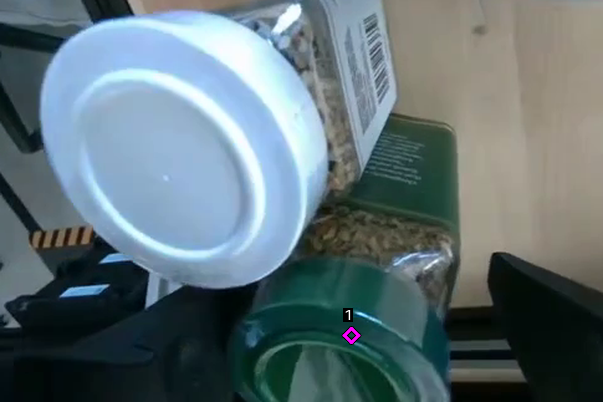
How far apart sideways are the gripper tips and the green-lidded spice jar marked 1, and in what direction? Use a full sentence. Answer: Measured left/right from the fingertips, the green-lidded spice jar marked 1 sits 0.008 m to the left.
